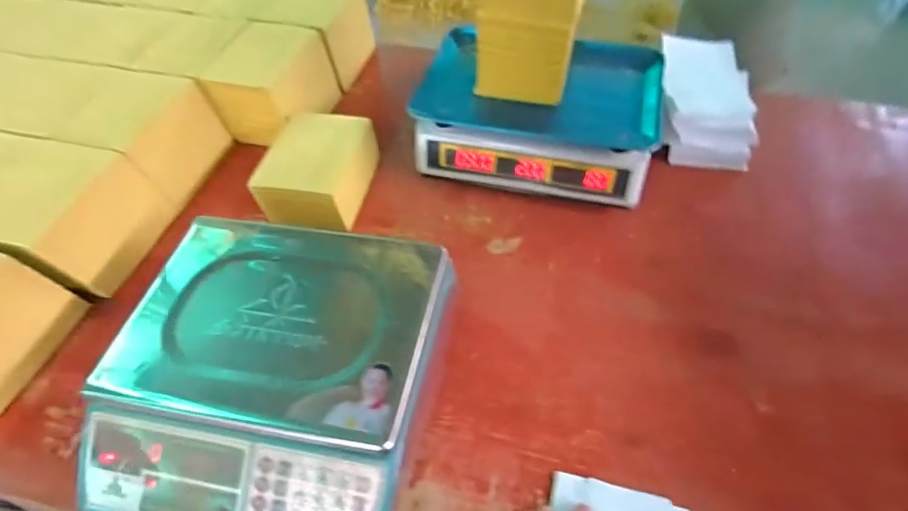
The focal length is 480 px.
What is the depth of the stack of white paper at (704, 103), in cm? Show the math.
Opposite edges: (709, 40), (709, 169)
True span ≈ 19.4 cm
Apparent span = 169 - 40 = 129 px
Depth = focal length · true span / apparent span = 480 · 19.4 / 129 = 72.2 cm
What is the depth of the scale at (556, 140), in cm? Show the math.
Opposite edges: (408, 99), (661, 130)
True span ≈ 37.7 cm
Apparent span = √((661 - 408)² + (130 - 99)²) = 255 px
Depth = focal length · true span / apparent span = 480 · 37.7 / 255 = 71.0 cm
